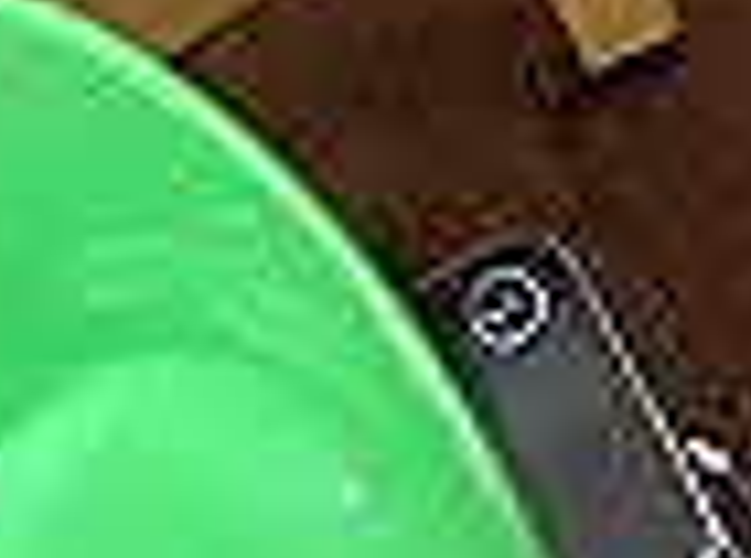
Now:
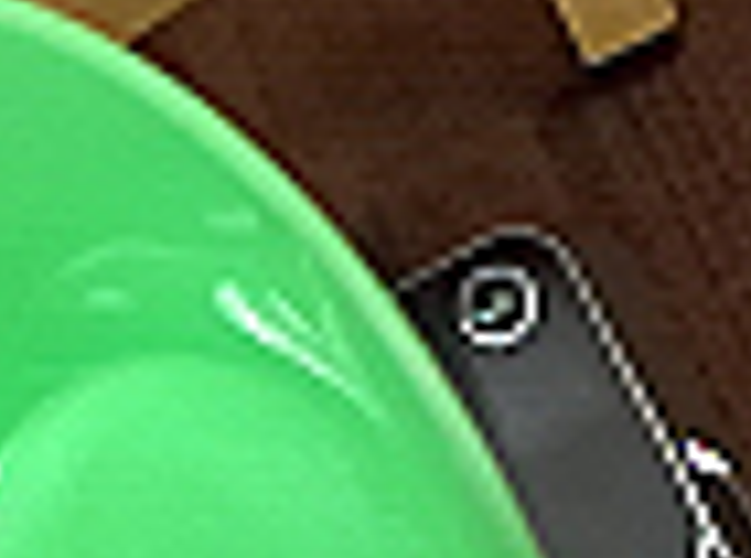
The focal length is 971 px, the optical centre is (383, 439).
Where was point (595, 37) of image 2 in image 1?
[596, 47]
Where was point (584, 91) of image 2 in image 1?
[588, 100]
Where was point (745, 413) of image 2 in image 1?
[747, 409]
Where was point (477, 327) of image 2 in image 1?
[487, 327]
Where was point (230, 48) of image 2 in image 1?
[244, 56]
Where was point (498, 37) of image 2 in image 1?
[505, 45]
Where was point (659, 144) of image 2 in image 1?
[663, 148]
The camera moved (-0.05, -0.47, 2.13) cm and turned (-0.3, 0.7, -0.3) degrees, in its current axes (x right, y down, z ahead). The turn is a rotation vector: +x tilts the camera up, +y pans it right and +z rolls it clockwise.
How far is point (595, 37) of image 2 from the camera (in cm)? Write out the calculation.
Match in image 1: (596, 47)
Lens distortion: small
Without the rotation = (596, 47) rotated by (0.3, -0.7, 0.3) degrees = (586, 43)
Parallax in x = 586 - 595 = -9 px, too small to triangulate
Depth ≈ 77.3 cm
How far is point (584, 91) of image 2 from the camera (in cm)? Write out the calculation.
Match in image 1: (588, 100)
Lens distortion: small
Without the rotation = (588, 100) rotated by (0.3, -0.7, 0.3) degrees = (578, 96)
Parallax in x = 578 - 584 = -6 px, too small to triangulate
Depth ≈ 88.8 cm
